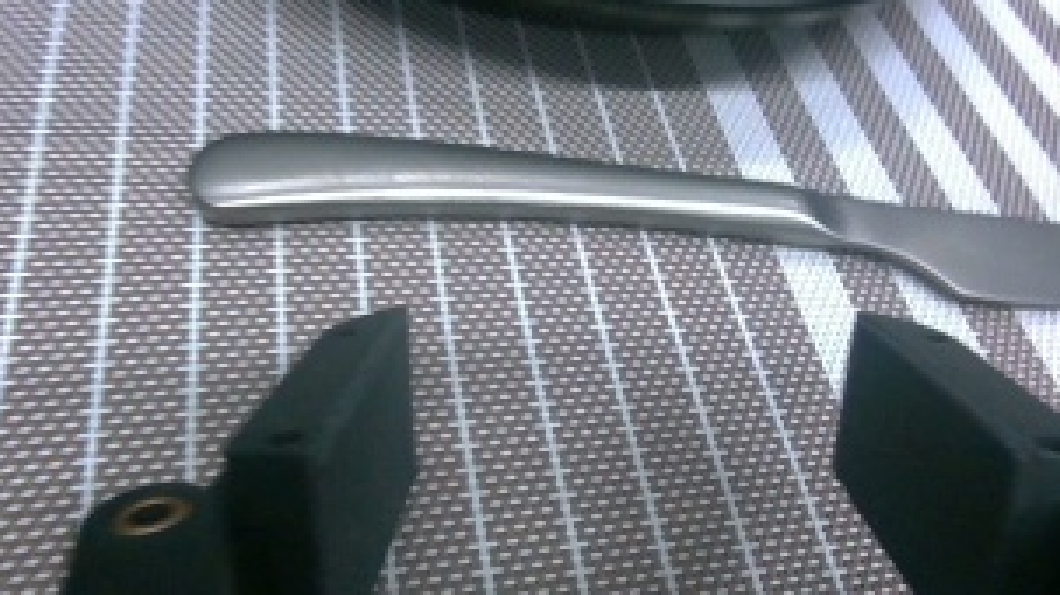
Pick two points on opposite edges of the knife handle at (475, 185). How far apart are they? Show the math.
Actual size ≈ 10.8 cm
Opposite edges: (190, 175), (798, 197)
Size in pixels = sqrt((798 - 190)^2 + (197 - 175)^2) = 608 px
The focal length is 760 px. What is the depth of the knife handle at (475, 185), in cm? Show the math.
Distance from the camera = focal length * actual size / size in pixels = 760 * 10.8 / 608 = 13.5 cm
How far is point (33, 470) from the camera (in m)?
0.101
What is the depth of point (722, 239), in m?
0.144
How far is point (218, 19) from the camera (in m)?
0.151
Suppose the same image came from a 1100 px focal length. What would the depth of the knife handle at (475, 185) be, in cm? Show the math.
Distance from the camera = focal length * actual size / size in pixels = 1100 * 10.8 / 608 = 19.5 cm
